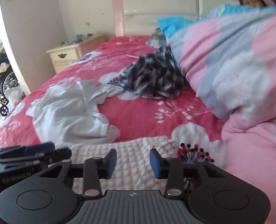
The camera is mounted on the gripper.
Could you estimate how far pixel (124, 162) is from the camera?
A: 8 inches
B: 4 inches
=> A
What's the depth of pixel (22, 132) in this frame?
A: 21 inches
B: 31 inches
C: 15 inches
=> C
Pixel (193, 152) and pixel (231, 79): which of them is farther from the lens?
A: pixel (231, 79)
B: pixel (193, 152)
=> B
